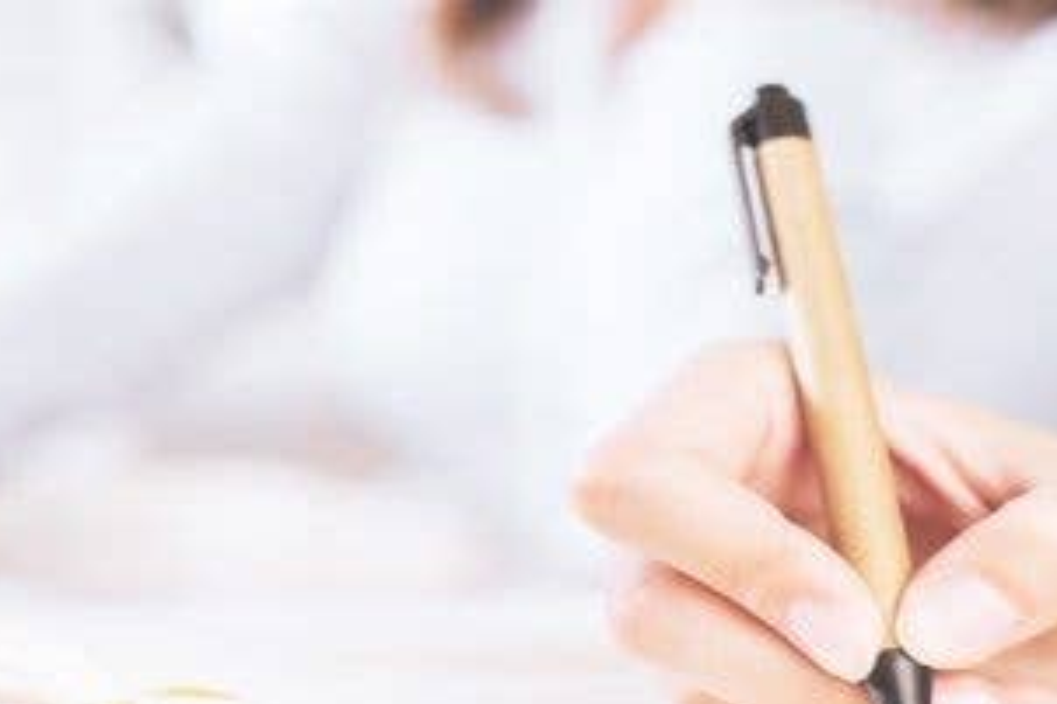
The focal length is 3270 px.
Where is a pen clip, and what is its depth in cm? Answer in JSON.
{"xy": [754, 204], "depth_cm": 63.5}
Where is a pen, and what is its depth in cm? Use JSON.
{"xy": [831, 387], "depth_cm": 62.9}
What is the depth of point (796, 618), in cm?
59.9
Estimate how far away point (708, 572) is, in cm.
61.2
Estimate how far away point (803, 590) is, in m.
0.599
